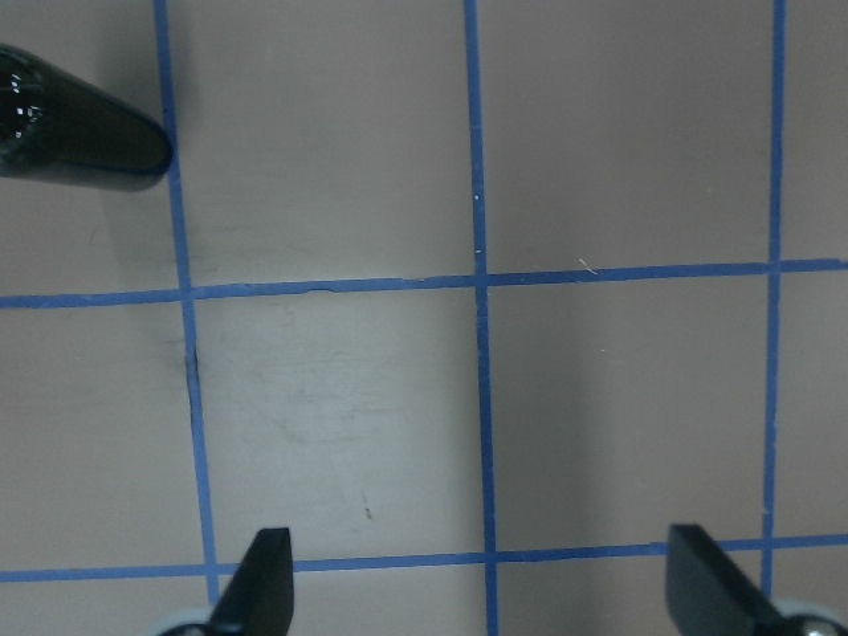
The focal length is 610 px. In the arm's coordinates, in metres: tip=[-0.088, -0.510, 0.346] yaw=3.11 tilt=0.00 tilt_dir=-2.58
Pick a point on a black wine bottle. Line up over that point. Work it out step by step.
Black wine bottle: at (66, 133)
Spot straight below the gripper: (442, 345)
Gap right in the picture ≈ -0.214 m
Gap up in the picture ≈ 0.144 m
Picture right, in the arm's axes = (cos(yaw), sin(yaw)) = (cos(3.11), sin(3.11)) = (-1.000, 0.032)
Picture up, in the arm's axes = (-sin(yaw), cos(yaw)) = (-0.032, -1.000)
Move = gap right × picture right + gap up × picture up = -0.214 × (-1.000, 0.032) + 0.144 × (-0.032, -1.000) = (0.209, -0.151) m
Target = tip + move = (-0.088, -0.510) + (0.209, -0.151) = (0.121, -0.661) m
Length of the move = √(0.209² + (-0.151)²) = 0.258 m
Already lined up (within 0.02 m)? 0.258 ≥ 0.02, so no
